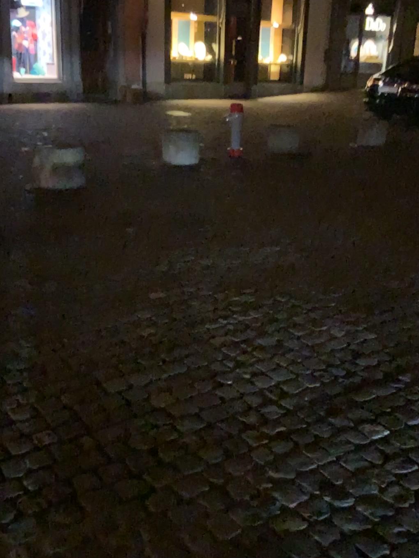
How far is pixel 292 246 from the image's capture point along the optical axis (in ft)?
14.9

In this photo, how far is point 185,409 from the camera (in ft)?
8.33

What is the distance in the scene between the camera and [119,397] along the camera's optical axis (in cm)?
262

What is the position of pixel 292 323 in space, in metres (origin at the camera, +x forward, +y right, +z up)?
(3.29, 0.42, -0.22)

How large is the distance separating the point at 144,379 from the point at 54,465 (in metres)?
0.63

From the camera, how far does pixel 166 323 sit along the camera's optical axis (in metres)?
3.29

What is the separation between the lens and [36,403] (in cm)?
258

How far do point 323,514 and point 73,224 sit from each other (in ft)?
11.3

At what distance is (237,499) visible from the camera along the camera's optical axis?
205 centimetres

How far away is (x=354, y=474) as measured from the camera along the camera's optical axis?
7.08 ft

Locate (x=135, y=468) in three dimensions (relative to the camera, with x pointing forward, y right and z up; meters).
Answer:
(2.20, -0.24, -0.62)

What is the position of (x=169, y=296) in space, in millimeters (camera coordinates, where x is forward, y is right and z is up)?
(3637, -219, -92)

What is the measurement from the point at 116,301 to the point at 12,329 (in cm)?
57

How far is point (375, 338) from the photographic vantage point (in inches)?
123

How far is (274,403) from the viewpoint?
258 centimetres
